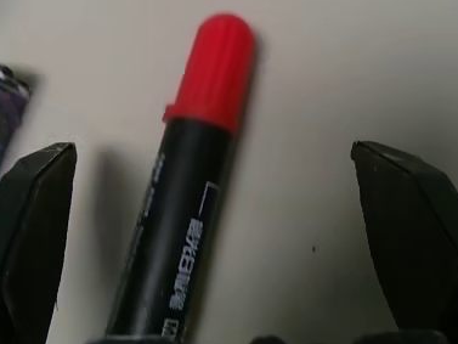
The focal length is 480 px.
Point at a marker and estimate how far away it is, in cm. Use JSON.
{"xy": [175, 220], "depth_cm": 11.5}
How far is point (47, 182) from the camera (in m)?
0.101
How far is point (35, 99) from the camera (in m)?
0.145
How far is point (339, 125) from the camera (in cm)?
12.8
